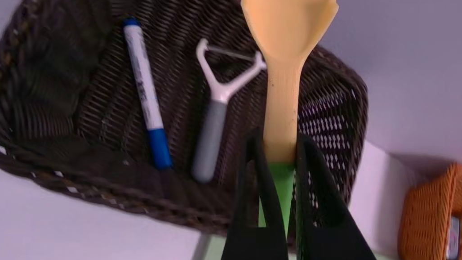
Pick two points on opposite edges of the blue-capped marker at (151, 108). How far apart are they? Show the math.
True size ≈ 15.1 cm
Endpoints: (130, 19), (165, 168)
Size in the image = sqrt((165 - 130)^2 + (168 - 19)^2) = 153 px
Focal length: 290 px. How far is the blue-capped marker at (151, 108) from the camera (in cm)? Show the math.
Depth = focal length * true size / size in the image = 290 * 15.1 / 153 = 28.6 cm
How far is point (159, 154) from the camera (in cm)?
28.8
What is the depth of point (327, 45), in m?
0.293
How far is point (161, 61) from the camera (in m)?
0.310
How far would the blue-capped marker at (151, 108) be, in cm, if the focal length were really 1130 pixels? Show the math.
Depth = focal length * true size / size in the image = 1130 * 15.1 / 153 = 111.5 cm
